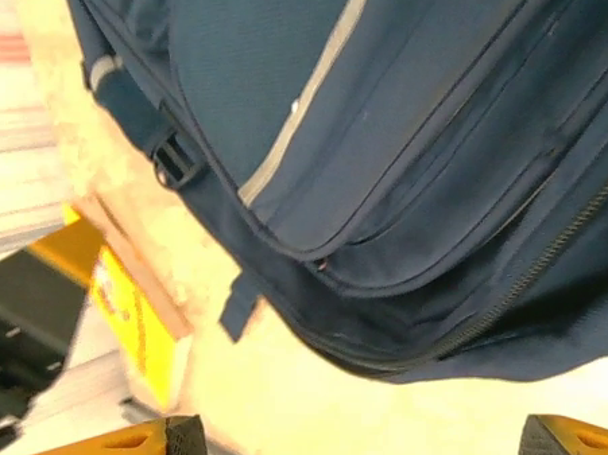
Would the horizontal pixel coordinate of the centre be larger than that of the zipper at (452, 342)? Answer: no
If you moved straight from the lens to each object at the same pace, which trip, to the zipper at (452, 342) or the strap at (240, 306), would be slower? Answer: the strap
If a robot asked for the item further right, in the camera's view, chose wrongly, which did it take, the strap at (240, 306) or the zipper at (452, 342)? Answer: the strap
